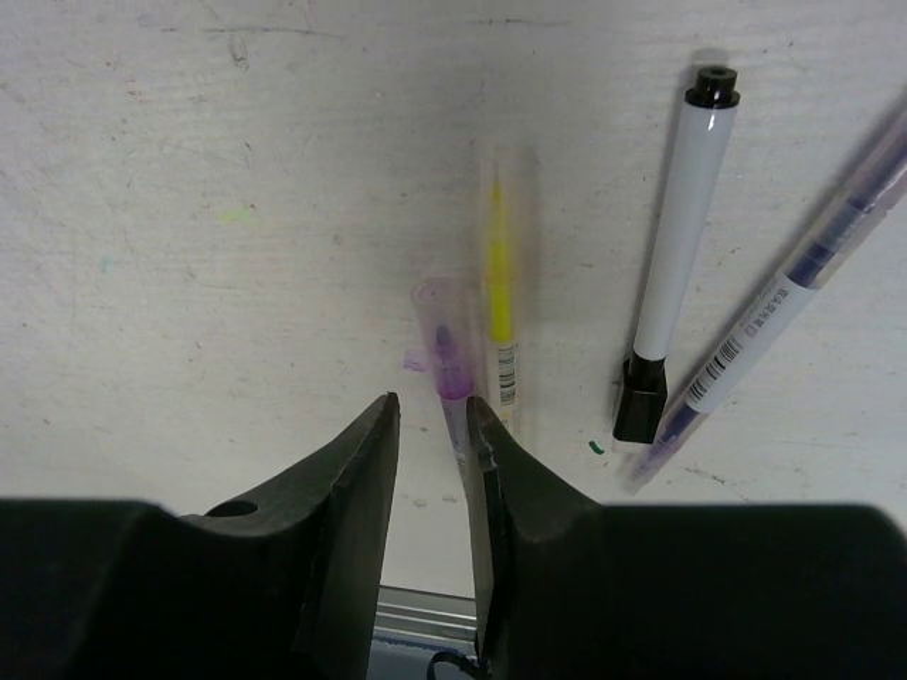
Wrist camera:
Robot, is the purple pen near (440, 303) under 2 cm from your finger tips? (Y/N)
N

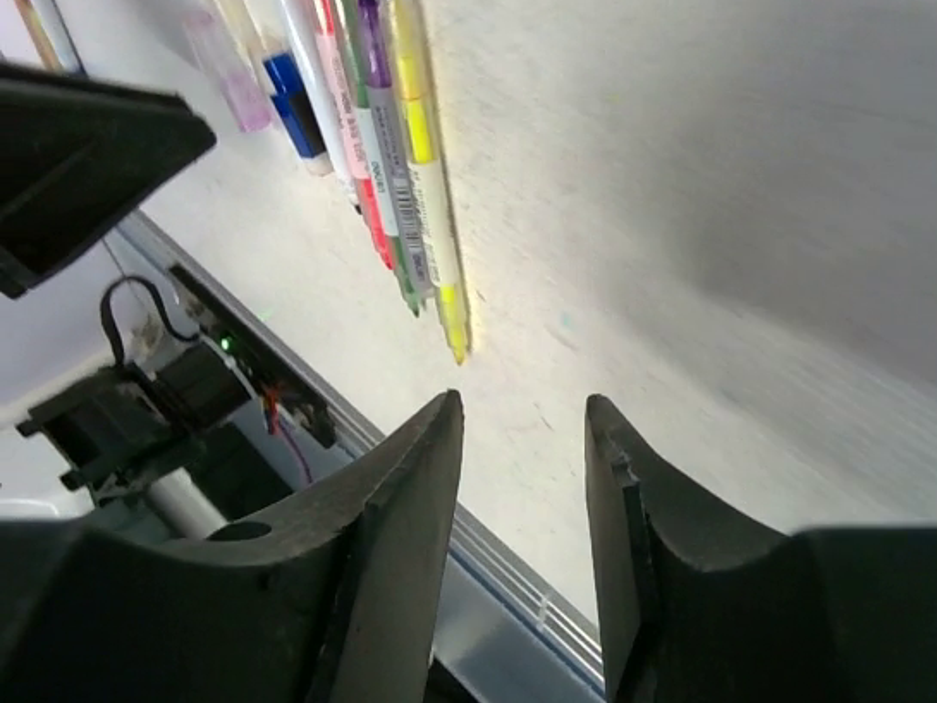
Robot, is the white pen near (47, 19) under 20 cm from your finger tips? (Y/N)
N

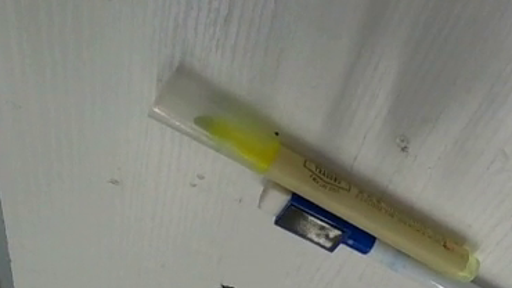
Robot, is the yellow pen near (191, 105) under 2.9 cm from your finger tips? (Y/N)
N

